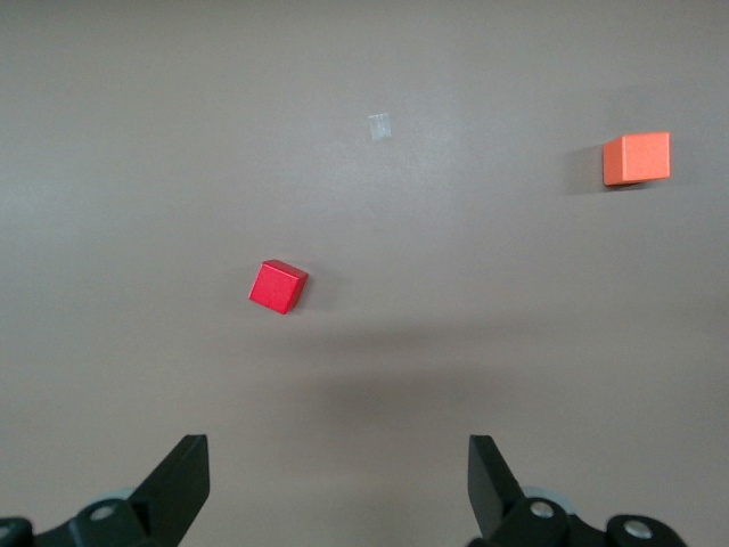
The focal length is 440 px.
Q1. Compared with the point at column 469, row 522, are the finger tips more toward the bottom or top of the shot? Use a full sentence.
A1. The finger tips are closer to the top edge than the point at column 469, row 522.

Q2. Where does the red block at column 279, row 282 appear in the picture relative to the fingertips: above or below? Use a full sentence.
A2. The red block at column 279, row 282 appears above the fingertips in the picture.

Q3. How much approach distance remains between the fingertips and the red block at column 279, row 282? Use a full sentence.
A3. Counting only the direction the gripper points, the red block at column 279, row 282 is ahead of the jaw tips by 0.352 m.

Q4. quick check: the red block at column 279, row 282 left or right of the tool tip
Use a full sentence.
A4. With the gripper as reference, the red block at column 279, row 282 sits to the left.

